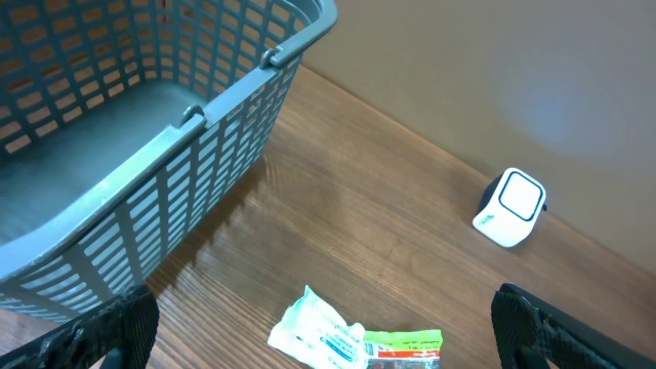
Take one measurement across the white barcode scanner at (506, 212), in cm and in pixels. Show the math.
Physical size ≈ 14.1 cm
Edge pixels: (489, 238), (531, 177)
Size in pixels = √((531 − 489)² + (238 − 177)²) = 74 px
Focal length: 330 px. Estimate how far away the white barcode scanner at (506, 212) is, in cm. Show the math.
Depth = focal length × physical size ÷ size in pixels = 330 × 14.1 ÷ 74 = 62.9 cm
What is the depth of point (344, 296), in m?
0.47
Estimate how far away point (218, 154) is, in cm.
32.0
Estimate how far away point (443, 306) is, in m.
0.52
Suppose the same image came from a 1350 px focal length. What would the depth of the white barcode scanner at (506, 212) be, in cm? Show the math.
Depth = focal length × physical size ÷ size in pixels = 1350 × 14.1 ÷ 74 = 257.2 cm
